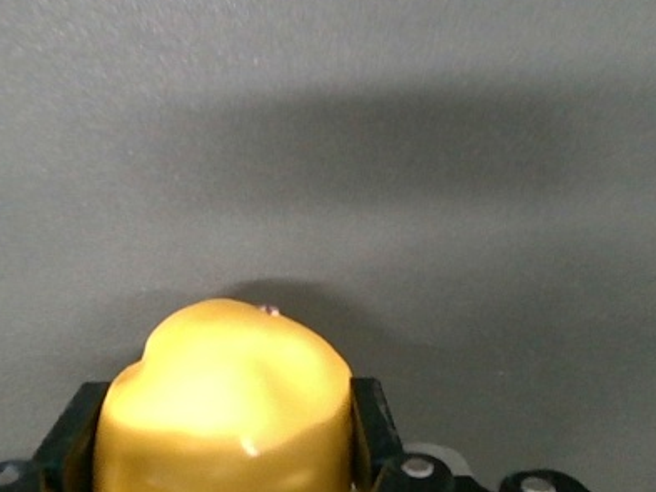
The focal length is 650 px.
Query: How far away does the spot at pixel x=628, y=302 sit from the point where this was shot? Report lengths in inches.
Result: 7.0 inches
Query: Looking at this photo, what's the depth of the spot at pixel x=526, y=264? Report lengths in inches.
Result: 6.8 inches
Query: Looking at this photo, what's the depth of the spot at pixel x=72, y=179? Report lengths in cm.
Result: 16.4 centimeters
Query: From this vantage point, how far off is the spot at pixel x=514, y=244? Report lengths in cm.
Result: 17.2 centimeters
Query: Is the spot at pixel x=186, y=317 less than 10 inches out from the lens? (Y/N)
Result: Y
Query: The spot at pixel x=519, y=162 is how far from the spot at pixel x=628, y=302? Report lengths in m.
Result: 0.048 meters
